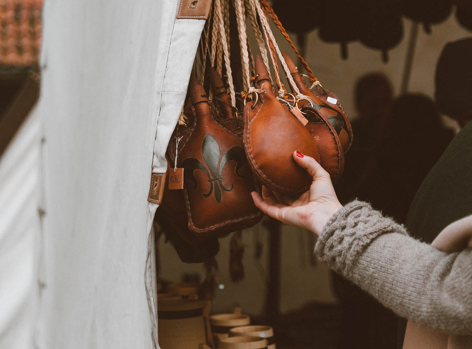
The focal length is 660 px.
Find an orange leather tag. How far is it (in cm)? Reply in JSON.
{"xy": [156, 187], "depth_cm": 106.5}
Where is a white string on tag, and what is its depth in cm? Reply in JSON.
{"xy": [176, 151], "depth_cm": 111.7}
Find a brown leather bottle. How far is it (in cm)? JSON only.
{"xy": [216, 174], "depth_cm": 109.5}
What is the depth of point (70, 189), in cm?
129.3
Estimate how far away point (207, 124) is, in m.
1.123
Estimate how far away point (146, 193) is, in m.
1.088
